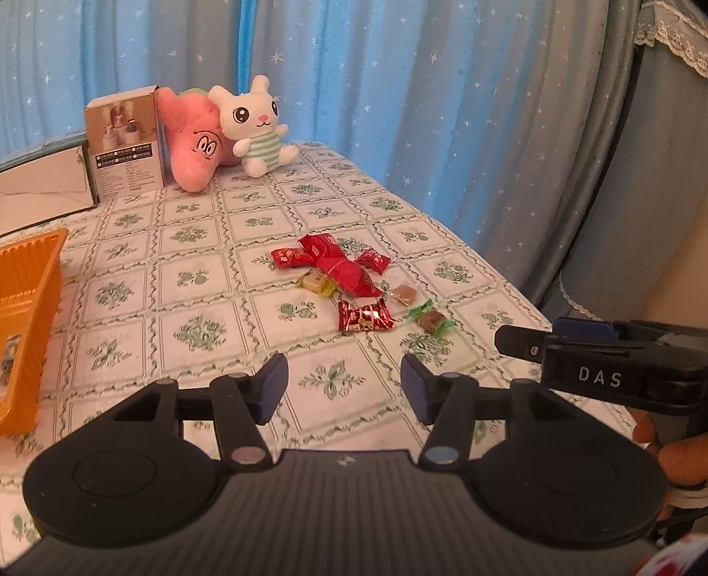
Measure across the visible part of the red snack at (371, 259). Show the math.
Actual span ≈ 3.7 cm
Edges: (360, 253), (386, 267)
Span in the image = √((386 - 360)² + (267 - 253)²) = 30 px
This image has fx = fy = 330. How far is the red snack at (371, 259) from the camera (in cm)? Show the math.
Distance = focal length × actual span / span in the image = 330 × 3.7 / 30 = 40.7 cm
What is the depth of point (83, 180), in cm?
41.7
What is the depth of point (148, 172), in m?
0.49
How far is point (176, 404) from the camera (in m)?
0.08
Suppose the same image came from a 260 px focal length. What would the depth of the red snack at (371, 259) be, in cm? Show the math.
Distance = focal length × actual span / span in the image = 260 × 3.7 / 30 = 32.1 cm
